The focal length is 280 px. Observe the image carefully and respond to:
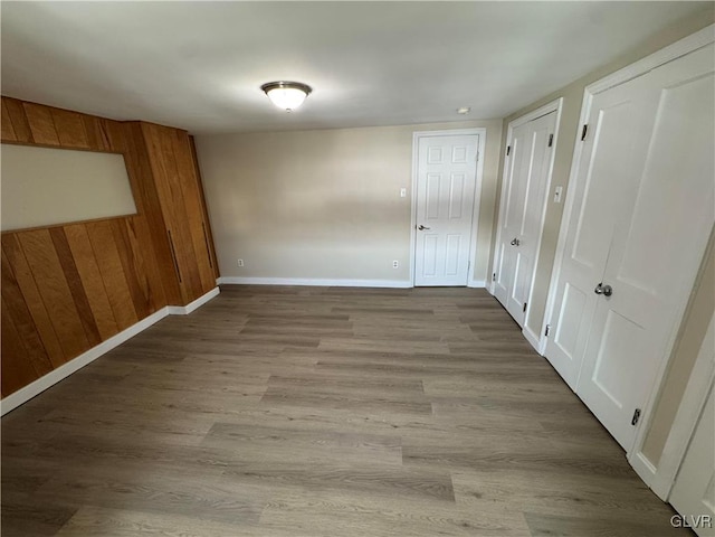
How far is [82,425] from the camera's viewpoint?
1.90m

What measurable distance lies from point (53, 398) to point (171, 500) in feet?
5.15

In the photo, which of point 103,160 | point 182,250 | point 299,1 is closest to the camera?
point 299,1

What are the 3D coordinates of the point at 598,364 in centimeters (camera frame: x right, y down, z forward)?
(157, 62, 181)

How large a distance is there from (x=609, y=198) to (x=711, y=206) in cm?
58

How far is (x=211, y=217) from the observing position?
4195 millimetres

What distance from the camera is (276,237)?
4.19 metres

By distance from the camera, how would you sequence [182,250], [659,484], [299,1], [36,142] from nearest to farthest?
[299,1], [659,484], [36,142], [182,250]

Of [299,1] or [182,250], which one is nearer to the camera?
[299,1]

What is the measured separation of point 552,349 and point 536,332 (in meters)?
0.26

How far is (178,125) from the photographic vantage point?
3.17m

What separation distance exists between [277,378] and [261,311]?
1397mm

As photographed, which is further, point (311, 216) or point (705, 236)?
point (311, 216)

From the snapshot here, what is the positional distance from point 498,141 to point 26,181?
180 inches

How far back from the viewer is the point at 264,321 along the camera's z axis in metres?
3.28

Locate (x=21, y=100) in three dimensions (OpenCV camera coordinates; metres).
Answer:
(-2.50, -1.25, 2.06)

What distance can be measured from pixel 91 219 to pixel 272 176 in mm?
2017

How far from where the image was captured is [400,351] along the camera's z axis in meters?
2.62

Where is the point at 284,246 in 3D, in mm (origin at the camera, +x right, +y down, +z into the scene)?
(-1113, -331, 4223)

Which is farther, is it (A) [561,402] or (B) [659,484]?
(A) [561,402]

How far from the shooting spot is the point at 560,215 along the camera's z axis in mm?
2197

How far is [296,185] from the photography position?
12.8 feet

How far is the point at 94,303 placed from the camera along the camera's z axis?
2.62 metres
